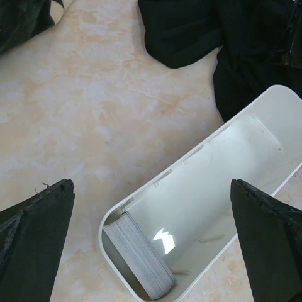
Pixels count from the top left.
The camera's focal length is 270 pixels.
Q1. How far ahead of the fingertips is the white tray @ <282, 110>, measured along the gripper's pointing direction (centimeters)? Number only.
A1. 22.6

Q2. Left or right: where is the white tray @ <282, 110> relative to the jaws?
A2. right

